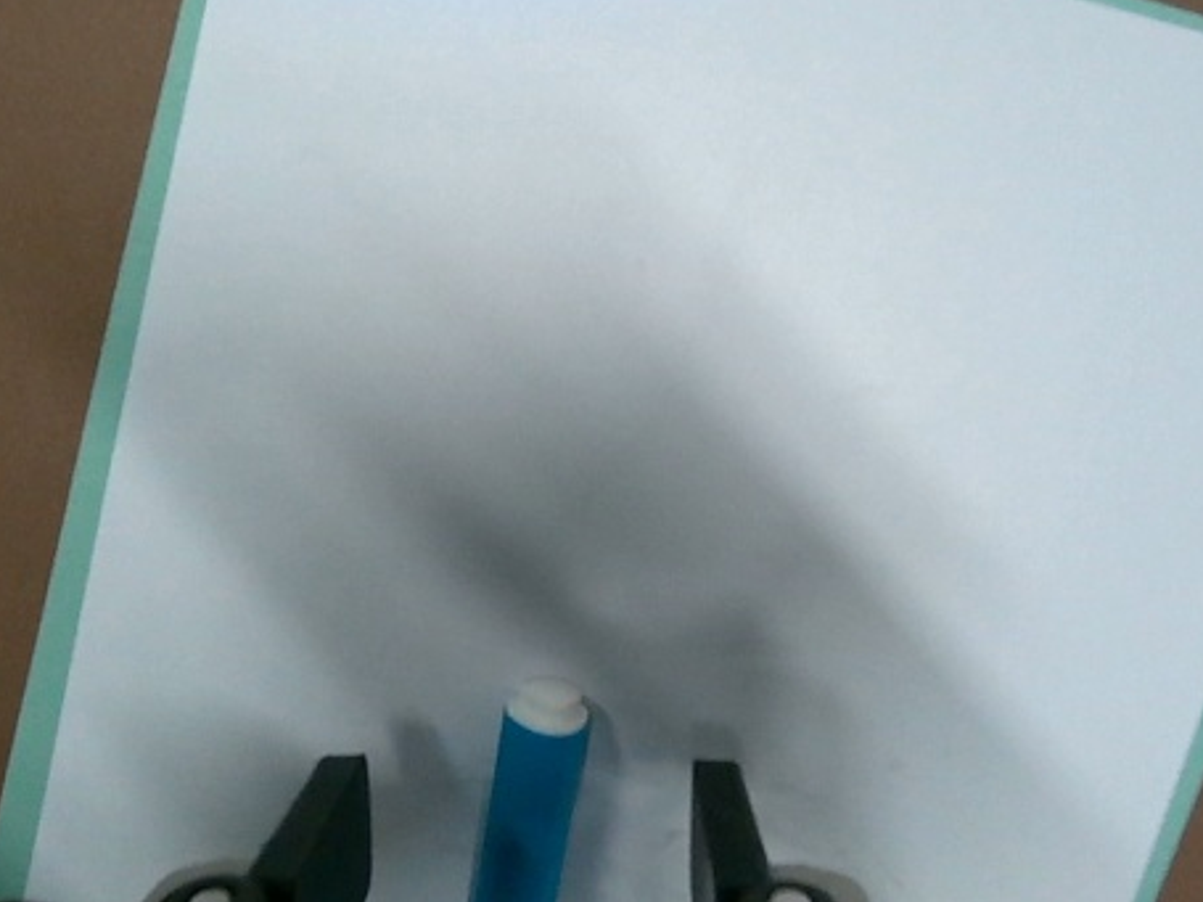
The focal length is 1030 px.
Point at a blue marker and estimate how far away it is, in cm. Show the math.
Position in the image: (548, 720)
Endpoints: (474, 873), (555, 887)
Size in the image = √((555 - 474)² + (887 - 873)²) = 82 px
Real size ≈ 1.5 cm
Depth = focal length · real size / size in the image = 1030 · 1.5 / 82 = 18.8 cm
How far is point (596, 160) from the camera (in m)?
0.182
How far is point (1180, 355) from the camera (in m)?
0.183
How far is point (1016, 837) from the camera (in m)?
0.194
